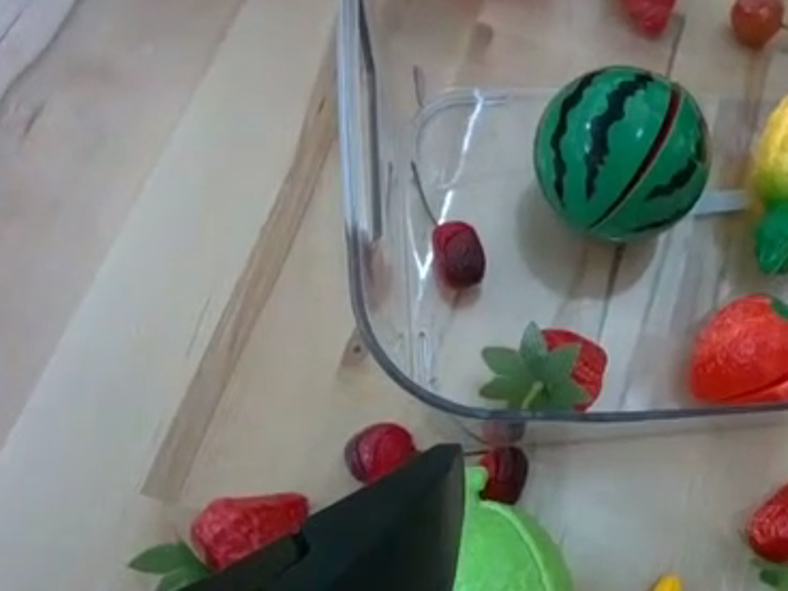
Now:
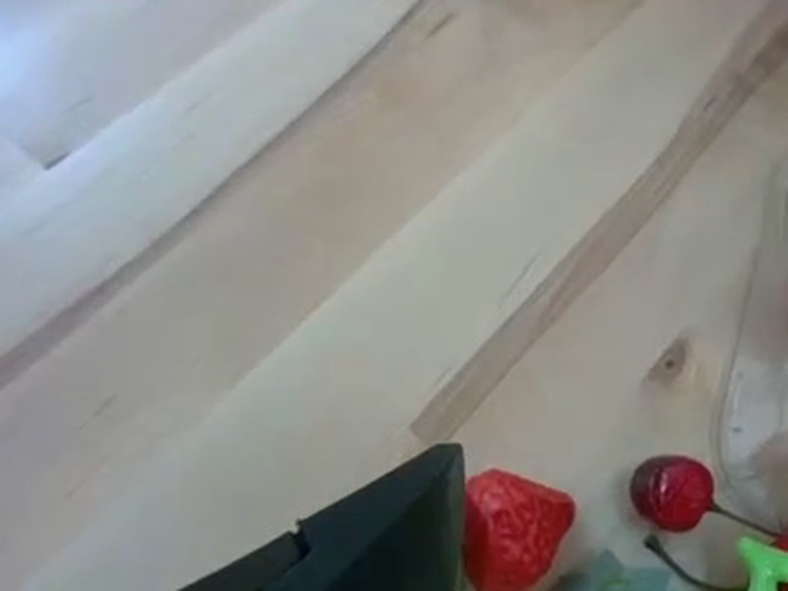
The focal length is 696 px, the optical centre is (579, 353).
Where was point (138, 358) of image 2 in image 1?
out of view
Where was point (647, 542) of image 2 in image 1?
hidden
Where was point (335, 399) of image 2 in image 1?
[63, 495]
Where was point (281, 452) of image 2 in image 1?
[30, 559]
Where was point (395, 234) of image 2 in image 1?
[64, 332]
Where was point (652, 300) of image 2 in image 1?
[323, 300]
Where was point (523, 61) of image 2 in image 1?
[129, 127]
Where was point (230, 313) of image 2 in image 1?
out of view
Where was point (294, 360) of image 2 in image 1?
[10, 478]
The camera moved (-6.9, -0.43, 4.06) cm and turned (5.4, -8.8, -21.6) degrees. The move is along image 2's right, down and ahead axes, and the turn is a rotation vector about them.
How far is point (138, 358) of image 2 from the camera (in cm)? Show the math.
Match in image 1: out of view, so can't triangulate
Depth ≈ 19.3 cm
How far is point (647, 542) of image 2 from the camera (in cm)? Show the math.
Match in image 1: hidden, so can't triangulate
Depth ≈ 20.2 cm
